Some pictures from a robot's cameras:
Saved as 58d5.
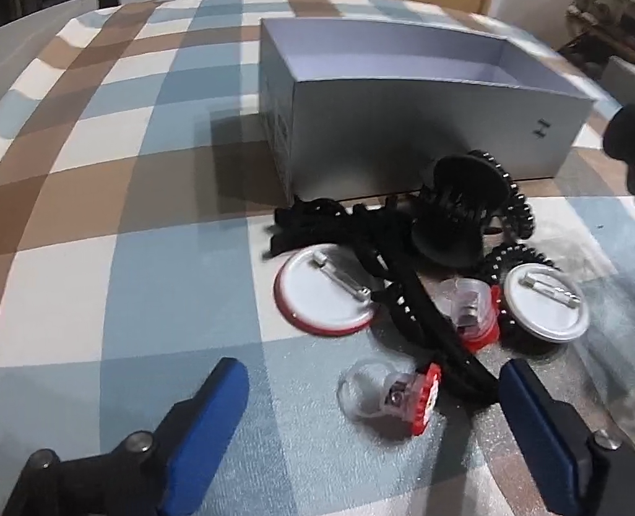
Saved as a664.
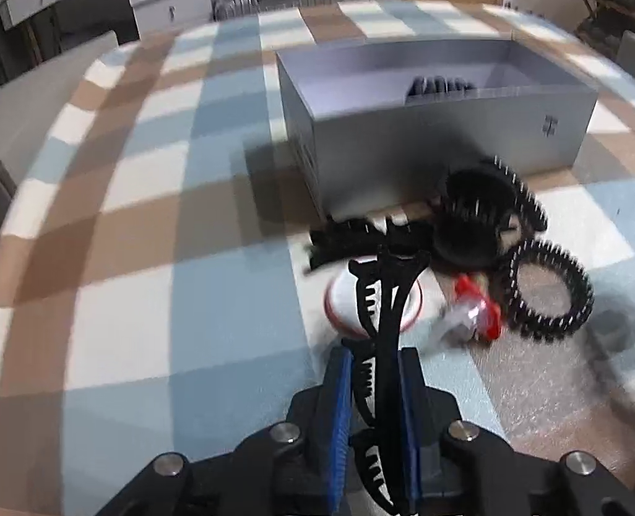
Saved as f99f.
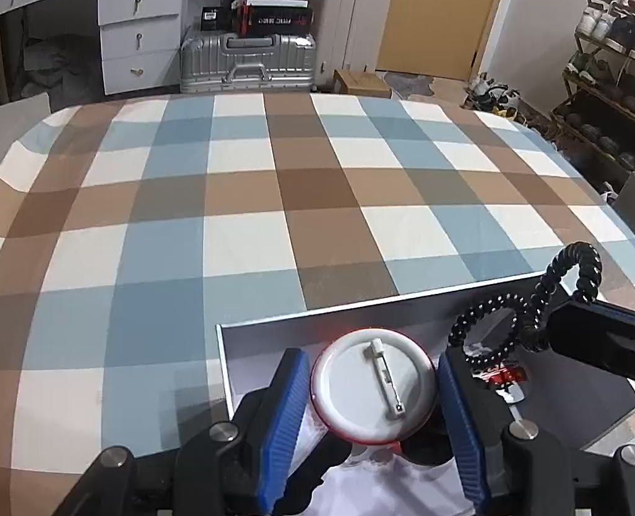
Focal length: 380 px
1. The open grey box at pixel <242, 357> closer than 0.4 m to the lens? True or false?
True.
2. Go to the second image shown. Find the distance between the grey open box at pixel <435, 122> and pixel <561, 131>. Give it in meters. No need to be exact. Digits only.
0.09
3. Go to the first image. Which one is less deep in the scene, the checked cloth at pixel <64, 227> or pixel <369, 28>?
checked cloth at pixel <64, 227>
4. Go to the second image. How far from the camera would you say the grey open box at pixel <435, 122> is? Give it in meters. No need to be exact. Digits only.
0.17
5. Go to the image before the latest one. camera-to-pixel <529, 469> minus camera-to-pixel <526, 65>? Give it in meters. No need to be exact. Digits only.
-0.17
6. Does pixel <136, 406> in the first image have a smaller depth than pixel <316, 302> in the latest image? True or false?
True.
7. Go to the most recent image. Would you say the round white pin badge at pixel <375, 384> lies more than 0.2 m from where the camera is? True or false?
False.
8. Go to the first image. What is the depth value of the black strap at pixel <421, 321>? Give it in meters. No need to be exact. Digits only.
0.13
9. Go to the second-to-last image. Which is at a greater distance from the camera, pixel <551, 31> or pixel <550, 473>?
pixel <551, 31>
